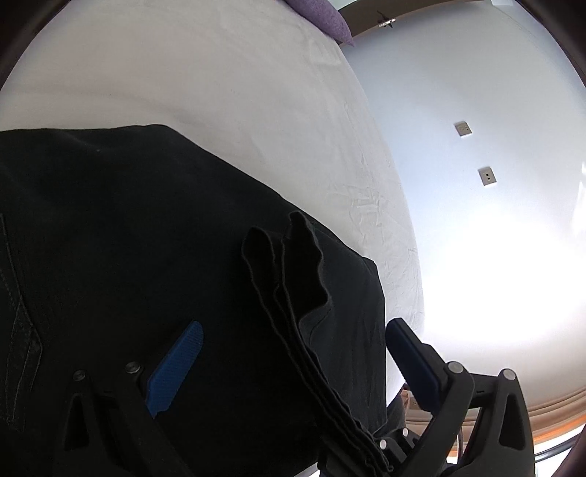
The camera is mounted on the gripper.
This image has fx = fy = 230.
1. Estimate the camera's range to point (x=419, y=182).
110.4cm.
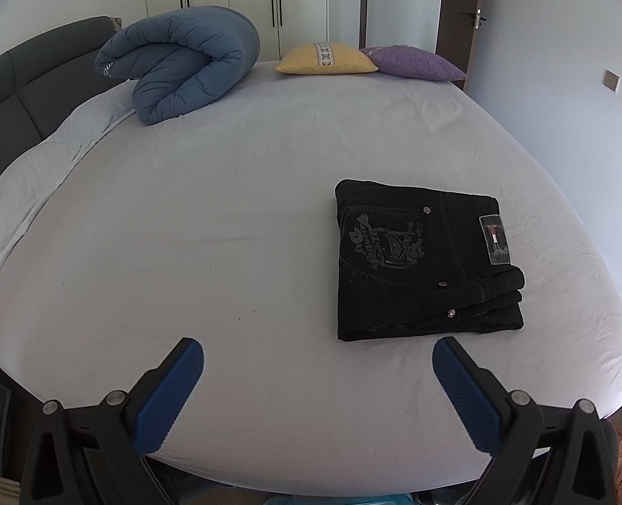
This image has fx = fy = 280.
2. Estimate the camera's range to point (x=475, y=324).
29.1cm.
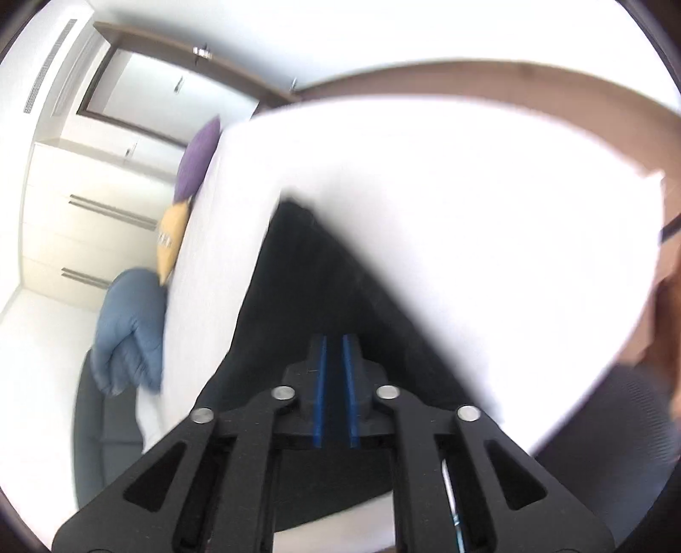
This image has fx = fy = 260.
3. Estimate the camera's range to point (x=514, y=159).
11.4cm.
